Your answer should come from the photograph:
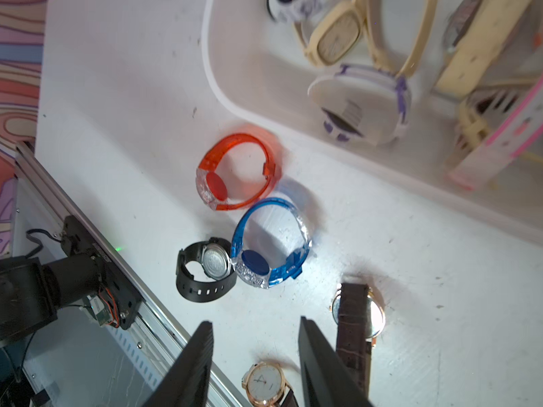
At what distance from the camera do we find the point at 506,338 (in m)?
0.163

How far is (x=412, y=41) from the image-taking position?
0.521 ft

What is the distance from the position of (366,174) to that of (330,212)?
4.0 cm

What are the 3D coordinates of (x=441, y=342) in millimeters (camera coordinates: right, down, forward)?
(127, 97, 178)

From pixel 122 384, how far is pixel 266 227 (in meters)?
0.393

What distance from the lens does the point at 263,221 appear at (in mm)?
225

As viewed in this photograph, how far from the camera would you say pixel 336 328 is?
210mm

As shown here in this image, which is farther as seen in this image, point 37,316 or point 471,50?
point 37,316

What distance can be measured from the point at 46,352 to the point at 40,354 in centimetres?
3.9

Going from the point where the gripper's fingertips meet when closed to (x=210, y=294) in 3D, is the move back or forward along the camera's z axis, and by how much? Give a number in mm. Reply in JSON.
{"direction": "forward", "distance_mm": 105}

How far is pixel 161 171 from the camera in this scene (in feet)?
0.895

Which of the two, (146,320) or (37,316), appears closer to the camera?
(37,316)

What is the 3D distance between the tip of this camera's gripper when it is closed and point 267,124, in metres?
0.107

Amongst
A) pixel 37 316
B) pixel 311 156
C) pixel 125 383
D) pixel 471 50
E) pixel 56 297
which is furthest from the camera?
pixel 125 383

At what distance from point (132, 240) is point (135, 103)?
172 mm

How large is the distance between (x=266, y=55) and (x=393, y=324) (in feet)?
0.775

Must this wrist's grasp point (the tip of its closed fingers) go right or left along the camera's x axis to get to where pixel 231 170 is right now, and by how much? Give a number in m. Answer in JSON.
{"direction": "left", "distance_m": 0.037}

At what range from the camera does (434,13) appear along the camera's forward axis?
14.6 centimetres

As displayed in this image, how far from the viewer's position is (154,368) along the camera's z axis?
32.8 cm

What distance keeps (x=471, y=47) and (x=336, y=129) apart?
0.075 meters

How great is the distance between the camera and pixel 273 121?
0.140 metres

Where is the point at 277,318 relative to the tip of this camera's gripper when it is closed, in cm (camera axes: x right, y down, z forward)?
(1.0, 5.9, 13.9)

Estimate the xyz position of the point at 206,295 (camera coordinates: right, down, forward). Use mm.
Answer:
(-57, 76, 199)

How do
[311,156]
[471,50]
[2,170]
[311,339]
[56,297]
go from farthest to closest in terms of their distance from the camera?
1. [2,170]
2. [56,297]
3. [311,156]
4. [471,50]
5. [311,339]

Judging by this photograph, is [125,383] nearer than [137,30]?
No

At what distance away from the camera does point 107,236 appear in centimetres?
33.9

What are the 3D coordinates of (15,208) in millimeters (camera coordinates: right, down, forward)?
(-542, 11, 454)
